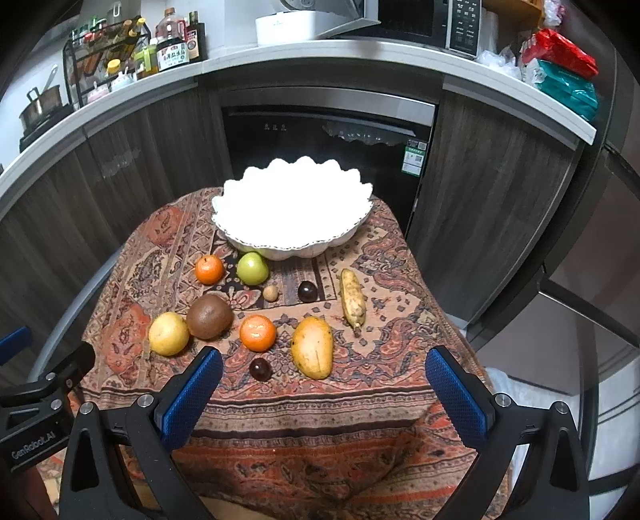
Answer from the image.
**Any idea how wide the green apple is in cm?**
Close to 4.5 cm.

**I'm wondering whether the orange at (256, 329) is less wide than 7 cm. Write 1 for yes and 0 for no.**
1

**Camera-to-small tan nut-like fruit at (270, 293) range in cm?**
Its depth is about 33.9 cm.

